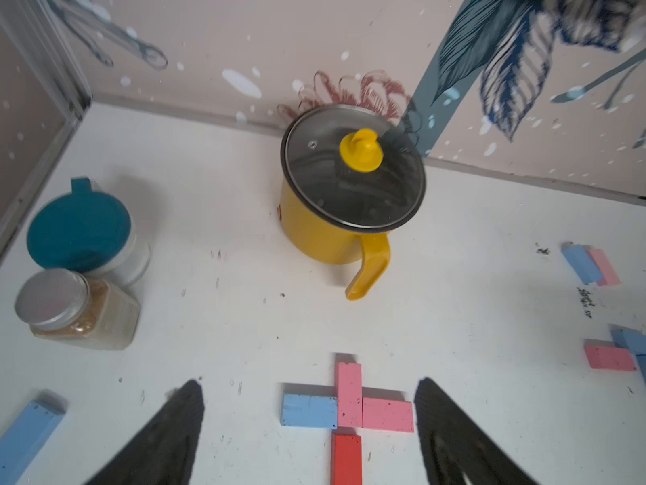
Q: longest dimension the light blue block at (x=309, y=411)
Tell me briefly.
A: The actual length of the light blue block at (x=309, y=411) is close to 6.1cm.
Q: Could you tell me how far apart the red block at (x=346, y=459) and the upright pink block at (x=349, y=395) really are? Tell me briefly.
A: The red block at (x=346, y=459) and the upright pink block at (x=349, y=395) are 5.5cm apart.
